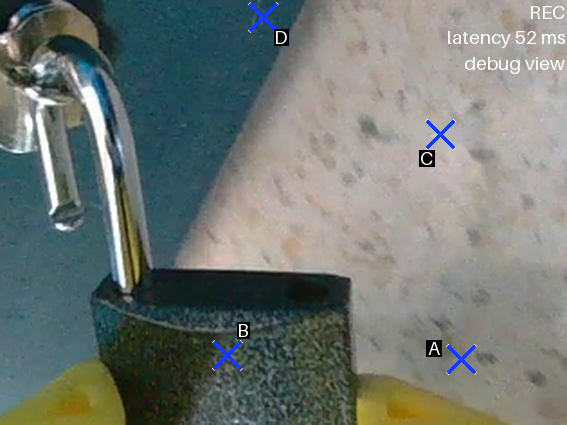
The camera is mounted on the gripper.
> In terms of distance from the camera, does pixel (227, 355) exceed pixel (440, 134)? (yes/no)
No
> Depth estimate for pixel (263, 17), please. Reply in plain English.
Estimated at 5 inches.
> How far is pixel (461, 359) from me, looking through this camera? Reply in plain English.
Close to 4 inches.
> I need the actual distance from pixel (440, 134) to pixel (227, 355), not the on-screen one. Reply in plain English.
Estimated: 2 inches.
